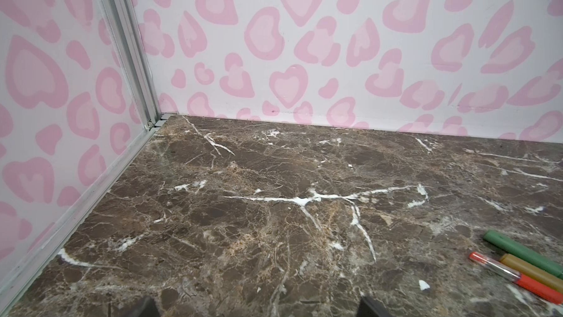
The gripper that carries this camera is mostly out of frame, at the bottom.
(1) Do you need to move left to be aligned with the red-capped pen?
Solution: Nope.
